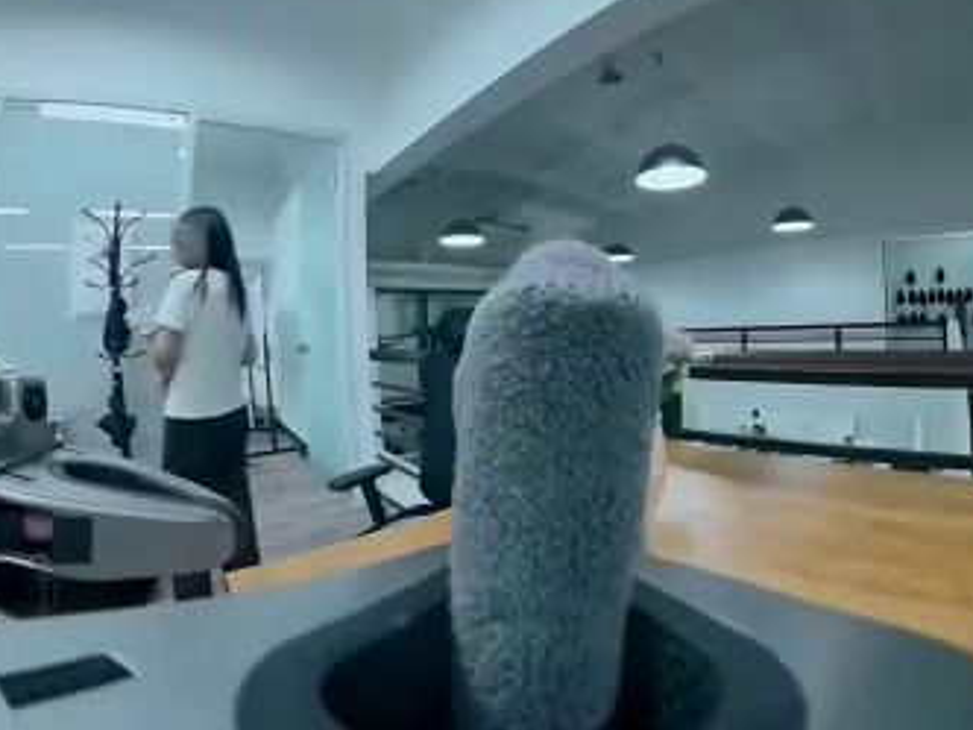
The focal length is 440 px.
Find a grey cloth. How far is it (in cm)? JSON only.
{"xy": [561, 362], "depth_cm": 6.8}
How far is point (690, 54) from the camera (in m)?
3.125
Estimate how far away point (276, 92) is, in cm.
229.0
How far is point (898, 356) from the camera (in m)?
0.844
